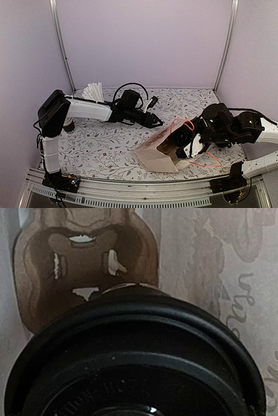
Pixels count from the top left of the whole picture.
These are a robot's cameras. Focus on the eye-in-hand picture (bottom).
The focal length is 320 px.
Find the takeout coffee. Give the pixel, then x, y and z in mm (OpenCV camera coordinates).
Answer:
(134, 392), at (-1, 21, 84)

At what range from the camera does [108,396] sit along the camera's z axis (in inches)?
3.31

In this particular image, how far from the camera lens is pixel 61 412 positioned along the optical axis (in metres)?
0.085

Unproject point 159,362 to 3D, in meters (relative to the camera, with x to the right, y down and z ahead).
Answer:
(0.005, 0.013, 0.080)

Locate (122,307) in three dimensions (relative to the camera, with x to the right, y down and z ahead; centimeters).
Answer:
(-0.5, -0.1, 9.0)

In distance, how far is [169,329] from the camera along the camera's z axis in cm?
9.1

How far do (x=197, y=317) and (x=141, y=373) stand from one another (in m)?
0.024

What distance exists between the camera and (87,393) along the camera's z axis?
0.083 metres

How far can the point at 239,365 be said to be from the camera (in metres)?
0.096

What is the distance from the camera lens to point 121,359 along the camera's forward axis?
8.0 cm

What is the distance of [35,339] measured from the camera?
93mm

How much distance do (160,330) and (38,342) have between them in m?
0.036

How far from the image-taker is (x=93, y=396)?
0.275 ft
